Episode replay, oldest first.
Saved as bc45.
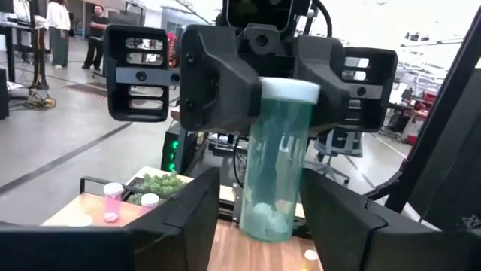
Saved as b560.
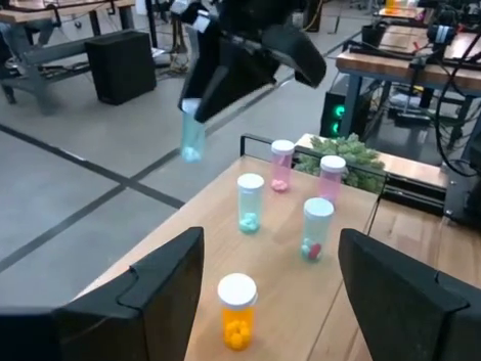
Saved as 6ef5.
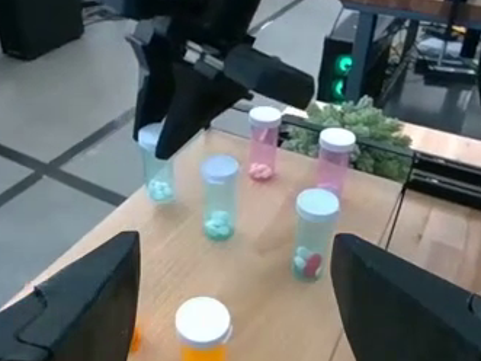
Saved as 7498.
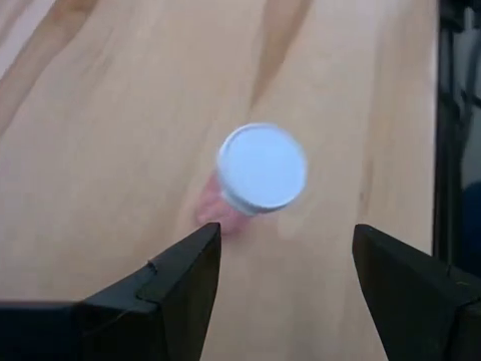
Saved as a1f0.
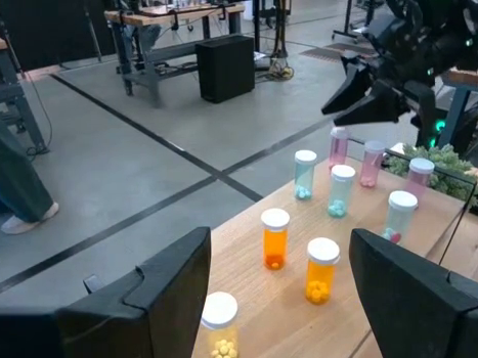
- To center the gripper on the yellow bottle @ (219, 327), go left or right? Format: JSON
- {"result": "left"}
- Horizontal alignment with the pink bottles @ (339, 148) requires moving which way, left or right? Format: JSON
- {"result": "right"}
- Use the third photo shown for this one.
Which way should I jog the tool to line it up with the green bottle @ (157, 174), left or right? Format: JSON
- {"result": "left"}
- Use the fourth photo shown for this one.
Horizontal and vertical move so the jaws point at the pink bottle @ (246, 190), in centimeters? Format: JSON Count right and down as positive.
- {"right_cm": -1.5, "down_cm": -2.5}
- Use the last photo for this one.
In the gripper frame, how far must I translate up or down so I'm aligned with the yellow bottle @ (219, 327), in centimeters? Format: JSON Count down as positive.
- {"down_cm": 10.8}
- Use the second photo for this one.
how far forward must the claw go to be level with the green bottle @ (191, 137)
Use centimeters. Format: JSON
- {"result_cm": 23.4}
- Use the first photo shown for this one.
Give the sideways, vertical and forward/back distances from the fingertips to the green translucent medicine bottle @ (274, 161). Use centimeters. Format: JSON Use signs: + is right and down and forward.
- {"right_cm": 0.3, "down_cm": -1.2, "forward_cm": -0.7}
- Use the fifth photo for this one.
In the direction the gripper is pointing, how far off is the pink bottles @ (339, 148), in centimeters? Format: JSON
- {"result_cm": 37.0}
